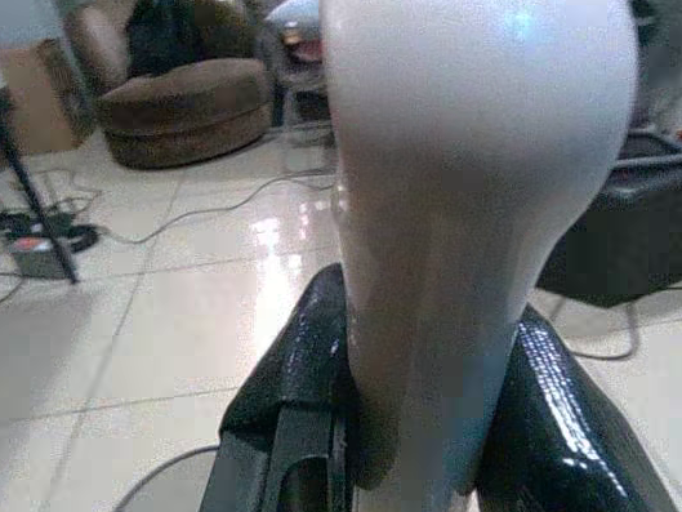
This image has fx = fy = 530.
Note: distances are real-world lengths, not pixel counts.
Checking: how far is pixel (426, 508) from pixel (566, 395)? 2.8 cm
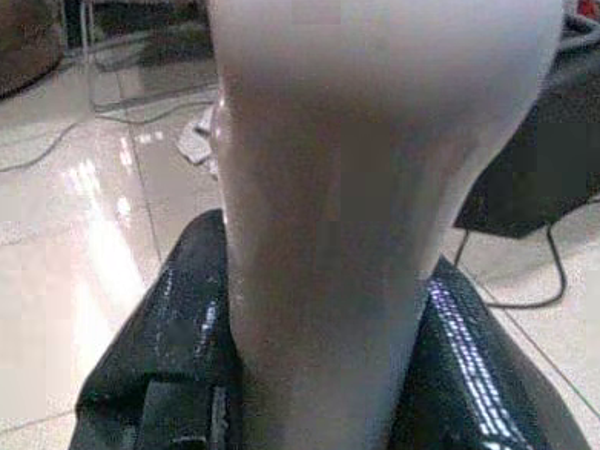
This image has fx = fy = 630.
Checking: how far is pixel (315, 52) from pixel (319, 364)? 3.1 cm
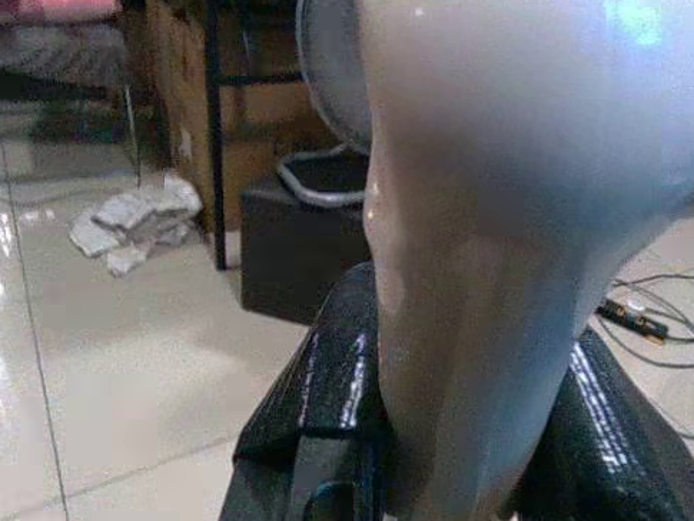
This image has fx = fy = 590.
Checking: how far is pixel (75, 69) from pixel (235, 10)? 57.4 cm
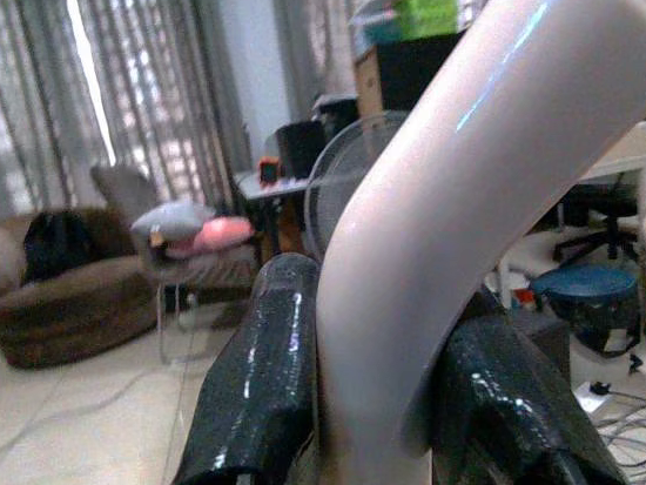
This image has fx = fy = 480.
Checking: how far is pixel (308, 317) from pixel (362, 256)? 1.2 cm
